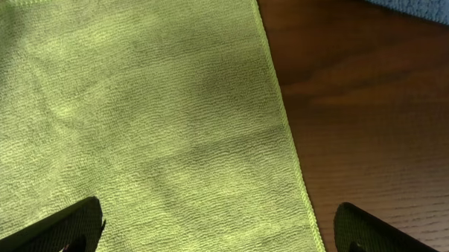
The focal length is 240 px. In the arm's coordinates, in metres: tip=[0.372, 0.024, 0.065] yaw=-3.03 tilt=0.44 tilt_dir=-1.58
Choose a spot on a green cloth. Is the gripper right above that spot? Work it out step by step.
Green cloth: pixel (133, 118)
Going straight down, the gripper lands at: (211, 182)
Error right in the image ≈ -0.053 m
Error up in the image ≈ 0.044 m
Image right, in the arm's axes = (cos(yaw), sin(yaw)) = (cos(-3.03), sin(-3.03)) = (-0.994, -0.111)
Image up, in the arm's axes = (-sin(yaw), cos(yaw)) = (0.111, -0.994)
Move = error right × image right + error up × image up = -0.053 × (-0.994, -0.111) + 0.044 × (0.111, -0.994) = (0.058, -0.038) m
Goal = tip + move = (0.372, 0.024) + (0.058, -0.038) = (0.430, -0.014) m
Length of the move = √(0.058² + (-0.038)²) = 0.069 m
Lined up (within 0.02 m)? 0.069 ≥ 0.02, so no
